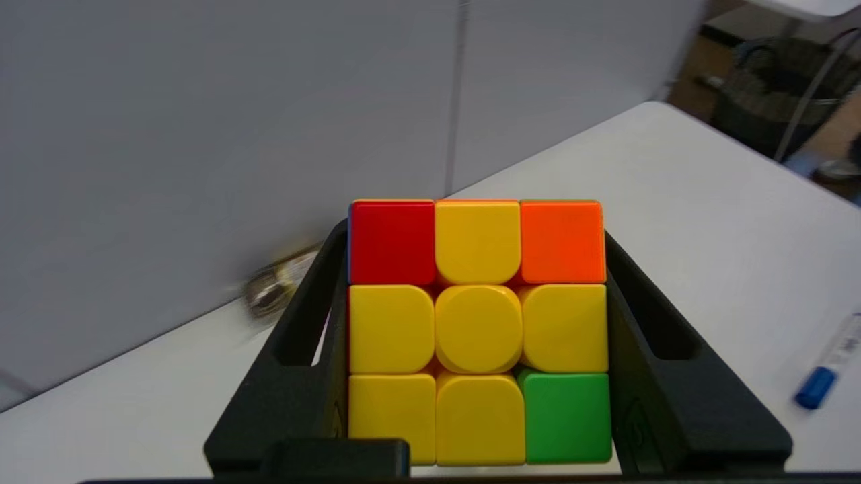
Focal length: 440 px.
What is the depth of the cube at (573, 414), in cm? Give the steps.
Physical size ≈ 1.8 cm
Edges: (525, 416), (609, 414)
Apparent size = √((609 − 525)² + (416 − 414)²) = 84 px
Depth = focal length × physical size ÷ apparent size = 440 × 1.8 ÷ 84 = 9.4 cm
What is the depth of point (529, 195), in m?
0.511
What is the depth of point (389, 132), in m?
0.387
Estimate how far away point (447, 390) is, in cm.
9.5
